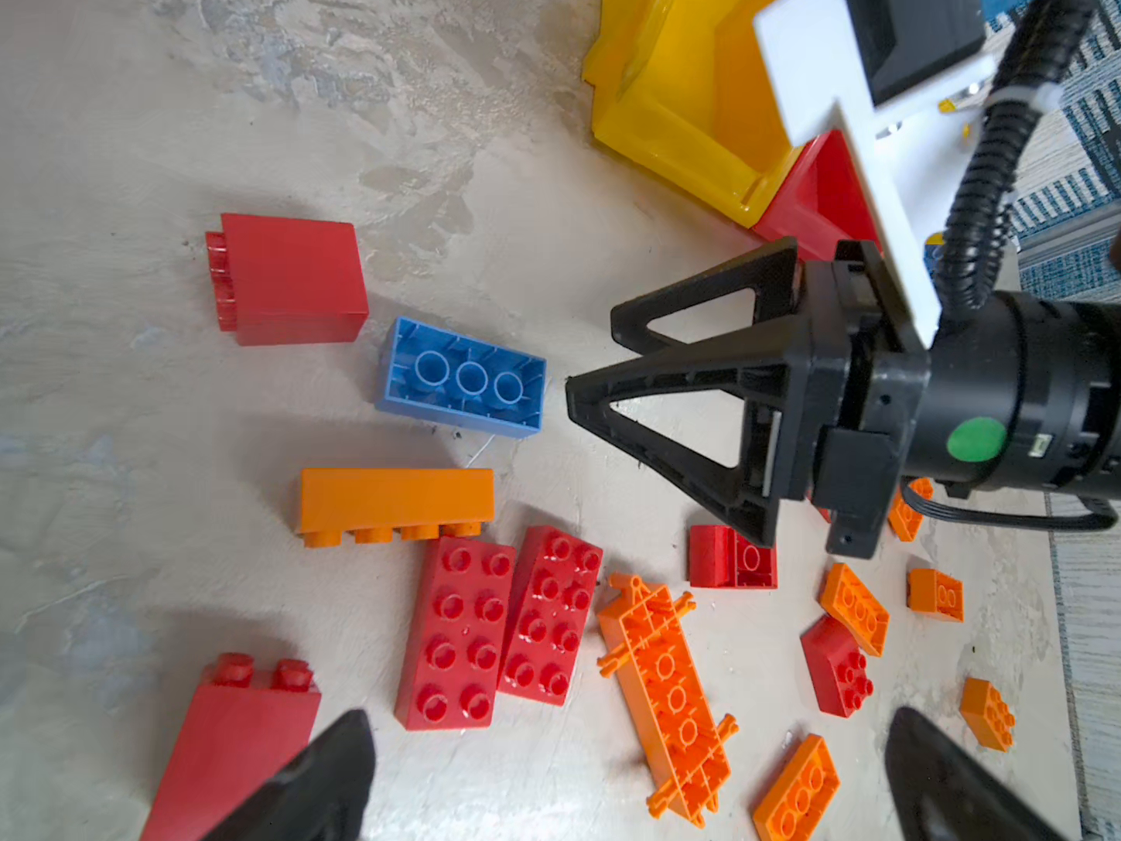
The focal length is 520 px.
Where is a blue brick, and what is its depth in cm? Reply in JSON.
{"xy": [469, 383], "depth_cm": 21.9}
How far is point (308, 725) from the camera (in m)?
0.154
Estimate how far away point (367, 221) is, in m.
0.217
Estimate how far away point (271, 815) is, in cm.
6.9
